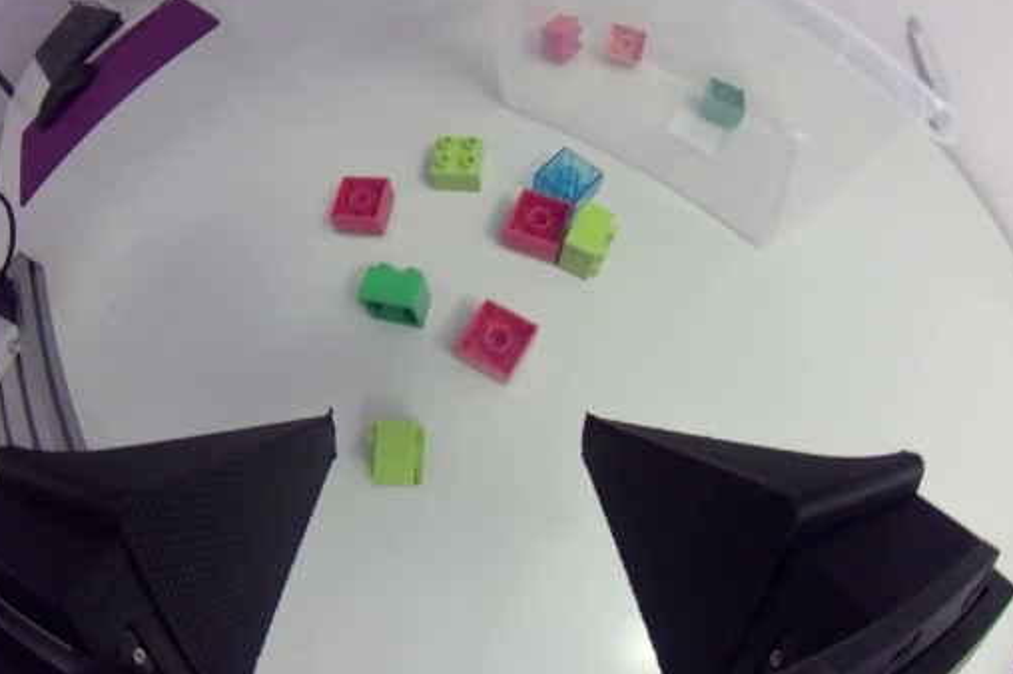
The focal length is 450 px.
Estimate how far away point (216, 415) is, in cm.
24.6
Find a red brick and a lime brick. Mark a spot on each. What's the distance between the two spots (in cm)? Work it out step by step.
Red brick: pixel (499, 337), depth ~ 23.7 cm
Lime brick: pixel (399, 453), depth ~ 20.3 cm
Difference in the image plane ~ 7.1 cm
Depth difference = 23.7 - 20.3 = 3.4 cm
Straight-line distance = sqrt(difference in the image plane**2 + depth difference**2) = sqrt(7.1**2 + 3.4**2) = 7.9 cm
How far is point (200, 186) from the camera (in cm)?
31.7
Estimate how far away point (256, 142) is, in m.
0.327
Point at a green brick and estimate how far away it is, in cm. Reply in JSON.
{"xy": [393, 290], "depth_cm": 23.4}
